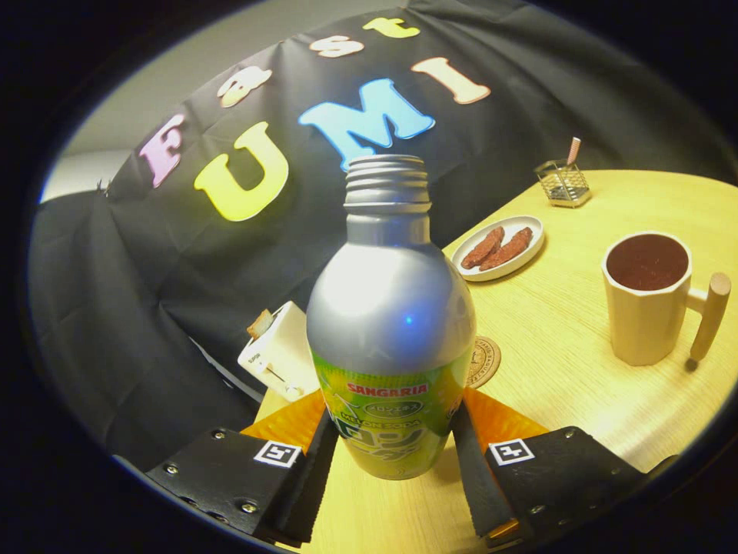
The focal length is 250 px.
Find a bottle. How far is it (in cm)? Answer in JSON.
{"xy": [390, 308], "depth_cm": 7.3}
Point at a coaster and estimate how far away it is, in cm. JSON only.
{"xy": [486, 356], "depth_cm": 27.3}
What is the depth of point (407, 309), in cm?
7.3
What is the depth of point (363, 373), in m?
0.075
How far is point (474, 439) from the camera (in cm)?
8.1
